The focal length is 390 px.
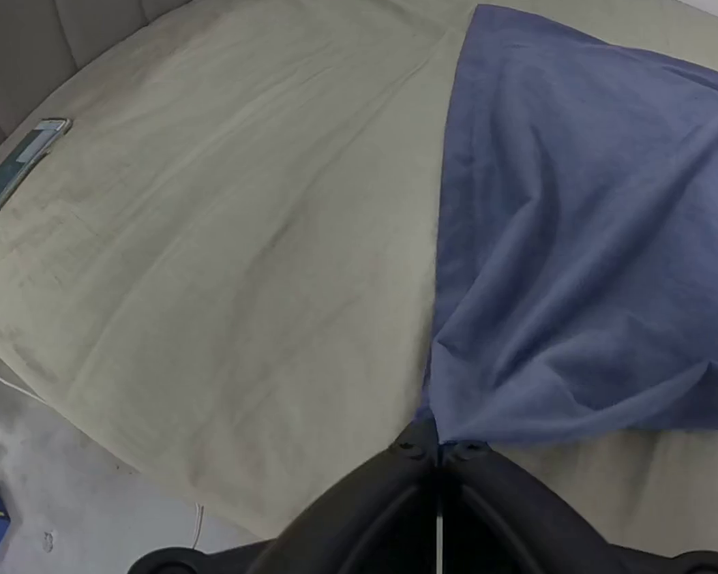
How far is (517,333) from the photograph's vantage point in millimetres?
165

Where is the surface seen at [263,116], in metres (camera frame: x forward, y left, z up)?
(0.288, 0.081, 0.133)

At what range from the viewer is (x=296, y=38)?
37.5cm

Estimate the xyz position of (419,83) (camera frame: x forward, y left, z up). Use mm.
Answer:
(297, -45, 173)

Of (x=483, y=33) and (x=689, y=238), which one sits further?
(x=483, y=33)

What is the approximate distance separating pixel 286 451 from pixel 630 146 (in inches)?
11.69

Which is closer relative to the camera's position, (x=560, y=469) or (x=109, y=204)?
(x=560, y=469)

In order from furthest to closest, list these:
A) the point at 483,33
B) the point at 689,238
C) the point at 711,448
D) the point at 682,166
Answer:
the point at 483,33, the point at 682,166, the point at 689,238, the point at 711,448

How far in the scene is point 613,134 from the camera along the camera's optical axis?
0.235 meters

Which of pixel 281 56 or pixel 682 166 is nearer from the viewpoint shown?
pixel 682 166

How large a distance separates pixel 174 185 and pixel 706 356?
0.341 m

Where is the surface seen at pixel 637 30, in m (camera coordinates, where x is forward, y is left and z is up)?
(0.389, -0.402, 0.392)

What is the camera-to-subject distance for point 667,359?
0.463 ft

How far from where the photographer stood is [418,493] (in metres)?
0.079

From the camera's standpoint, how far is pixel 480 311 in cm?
17.3

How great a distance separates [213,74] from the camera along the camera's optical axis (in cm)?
34.8

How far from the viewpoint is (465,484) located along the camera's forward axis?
7.7 centimetres

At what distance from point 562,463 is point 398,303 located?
10.5 cm

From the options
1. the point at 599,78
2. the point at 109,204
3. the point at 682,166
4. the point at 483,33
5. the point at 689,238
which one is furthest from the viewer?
the point at 483,33

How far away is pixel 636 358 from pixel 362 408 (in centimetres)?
12.7

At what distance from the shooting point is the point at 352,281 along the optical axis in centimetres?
19.5

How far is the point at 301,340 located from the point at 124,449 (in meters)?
0.106

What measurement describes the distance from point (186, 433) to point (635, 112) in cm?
39.2
